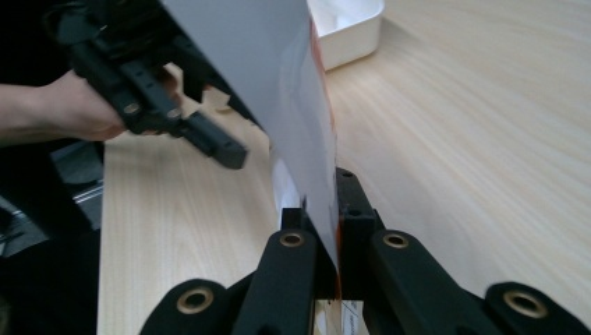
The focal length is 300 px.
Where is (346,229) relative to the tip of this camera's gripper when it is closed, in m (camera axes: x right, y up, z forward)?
(0.004, -0.009, -0.036)

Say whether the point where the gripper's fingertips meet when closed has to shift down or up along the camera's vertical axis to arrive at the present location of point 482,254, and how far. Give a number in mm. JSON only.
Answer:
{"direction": "down", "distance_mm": 50}

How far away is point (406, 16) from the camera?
0.42m

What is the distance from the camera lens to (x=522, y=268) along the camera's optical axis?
187 millimetres

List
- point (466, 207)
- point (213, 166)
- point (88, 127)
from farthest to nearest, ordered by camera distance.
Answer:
point (213, 166)
point (88, 127)
point (466, 207)

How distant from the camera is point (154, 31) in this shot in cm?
20.0

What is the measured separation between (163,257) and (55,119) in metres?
0.14

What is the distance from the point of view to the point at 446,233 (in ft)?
0.69

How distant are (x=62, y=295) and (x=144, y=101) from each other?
27.6 cm

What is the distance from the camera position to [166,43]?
20.6cm

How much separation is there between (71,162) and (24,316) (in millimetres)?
1345

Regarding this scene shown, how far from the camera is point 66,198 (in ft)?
1.53

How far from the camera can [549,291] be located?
17.6 centimetres

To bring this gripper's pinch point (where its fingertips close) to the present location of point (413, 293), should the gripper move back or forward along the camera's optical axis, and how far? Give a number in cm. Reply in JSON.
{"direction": "back", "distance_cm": 5.8}

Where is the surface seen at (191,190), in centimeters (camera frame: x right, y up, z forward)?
(-9.6, -2.2, 28.2)

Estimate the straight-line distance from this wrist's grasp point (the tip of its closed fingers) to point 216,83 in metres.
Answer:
0.14

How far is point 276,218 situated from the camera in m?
0.24

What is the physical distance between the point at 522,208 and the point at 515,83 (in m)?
0.15

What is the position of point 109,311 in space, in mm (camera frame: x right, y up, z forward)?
(-135, -105, 219)

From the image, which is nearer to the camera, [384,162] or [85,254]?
[384,162]

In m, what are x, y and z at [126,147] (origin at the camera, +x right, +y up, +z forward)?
(-0.192, 0.023, 0.344)

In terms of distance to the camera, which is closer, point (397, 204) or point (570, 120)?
point (397, 204)

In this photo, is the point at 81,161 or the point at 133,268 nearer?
the point at 133,268

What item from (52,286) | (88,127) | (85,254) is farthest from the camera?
(85,254)

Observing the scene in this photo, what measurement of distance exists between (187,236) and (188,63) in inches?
5.35

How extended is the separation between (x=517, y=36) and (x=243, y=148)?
35.3 cm

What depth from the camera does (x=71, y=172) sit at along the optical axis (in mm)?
1352
